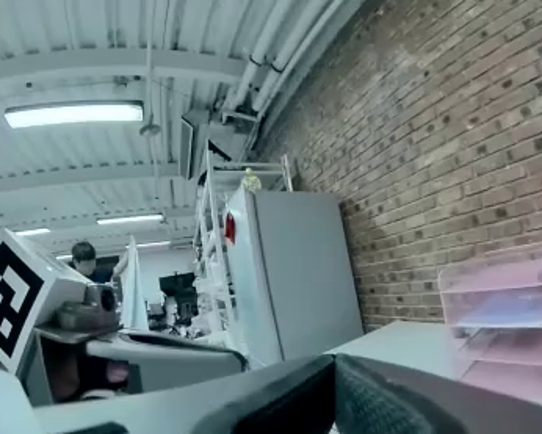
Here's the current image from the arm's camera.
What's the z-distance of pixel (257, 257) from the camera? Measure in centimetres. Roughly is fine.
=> 104 cm, roughly.
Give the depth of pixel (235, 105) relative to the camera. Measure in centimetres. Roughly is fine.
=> That's 205 cm.
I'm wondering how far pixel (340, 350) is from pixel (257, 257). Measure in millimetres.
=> Around 525 mm, point to point.
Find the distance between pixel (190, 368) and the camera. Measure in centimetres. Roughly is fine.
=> Its depth is about 13 cm.
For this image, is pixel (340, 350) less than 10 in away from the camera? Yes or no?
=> no
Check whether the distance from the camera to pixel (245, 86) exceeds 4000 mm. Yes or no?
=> no
